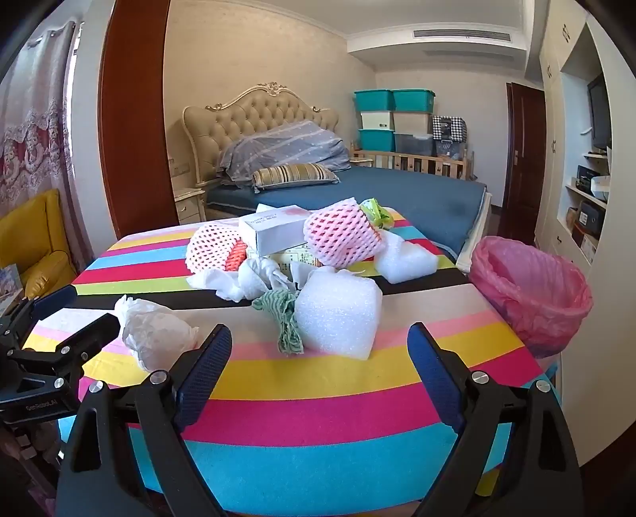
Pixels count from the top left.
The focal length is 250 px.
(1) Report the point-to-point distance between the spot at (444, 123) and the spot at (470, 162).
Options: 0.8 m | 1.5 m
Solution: 0.8 m
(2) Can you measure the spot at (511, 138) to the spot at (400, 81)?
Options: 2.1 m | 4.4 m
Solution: 2.1 m
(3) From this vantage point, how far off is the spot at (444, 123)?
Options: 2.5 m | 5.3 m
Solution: 2.5 m
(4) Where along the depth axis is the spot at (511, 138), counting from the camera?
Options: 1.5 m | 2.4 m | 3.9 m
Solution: 2.4 m
